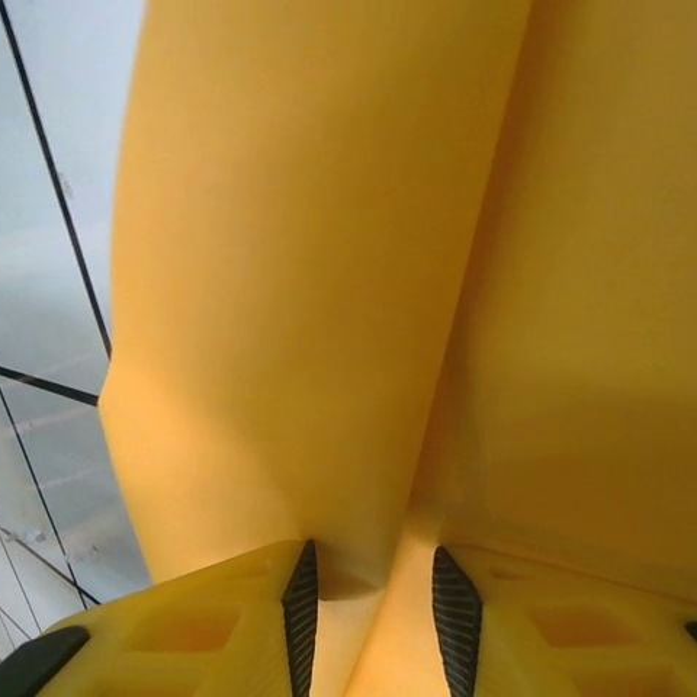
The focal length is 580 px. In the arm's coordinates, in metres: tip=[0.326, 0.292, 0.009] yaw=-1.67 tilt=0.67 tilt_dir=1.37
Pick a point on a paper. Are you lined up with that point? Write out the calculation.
Paper: pixel (344, 260)
Going straight down, the gripper lands at: (395, 557)
Error right in the image ~ -0.005 m
Error up in the image ~ 0.050 m
Image right, in the arm's axes = (cos(yaw), sin(yaw)) = (cos(-1.67), sin(-1.67)) = (-0.099, -0.995)
Image up, in the arm's axes = (-sin(yaw), cos(yaw)) = (0.995, -0.099)
Move = error right * image right + error up * image up = -0.005 * (-0.099, -0.995) + 0.050 * (0.995, -0.099) = (0.050, 0.000) m
Goal = tip + move = (0.326, 0.292) + (0.050, 0.000) = (0.376, 0.292) m
Distance to move = sqrt(0.050**2 + 0.000**2) = 0.050 m
Lined up (within 0.02 m)? 0.050 >= 0.02, so no
